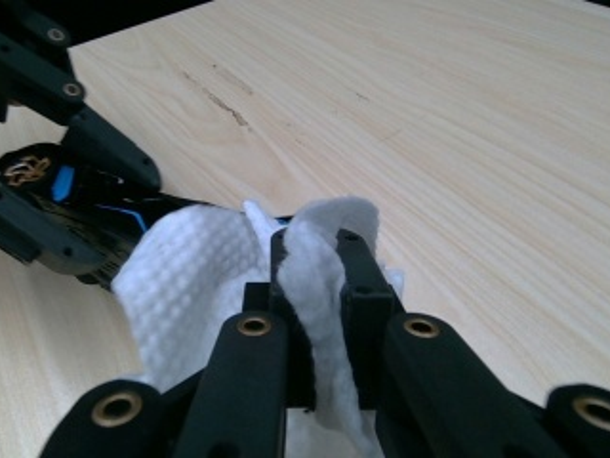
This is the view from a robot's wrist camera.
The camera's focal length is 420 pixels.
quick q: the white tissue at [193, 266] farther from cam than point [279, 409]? Yes
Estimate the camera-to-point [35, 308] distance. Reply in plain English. Estimated at 181 millimeters.
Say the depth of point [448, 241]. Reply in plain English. I'd say 208 millimeters.
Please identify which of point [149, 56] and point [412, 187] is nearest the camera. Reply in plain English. It's point [412, 187].
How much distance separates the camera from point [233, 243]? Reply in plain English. About 101 millimeters from the camera.
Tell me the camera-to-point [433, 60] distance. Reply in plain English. 324 millimeters from the camera.
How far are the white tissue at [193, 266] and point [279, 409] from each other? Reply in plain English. Looks like 49 millimeters.
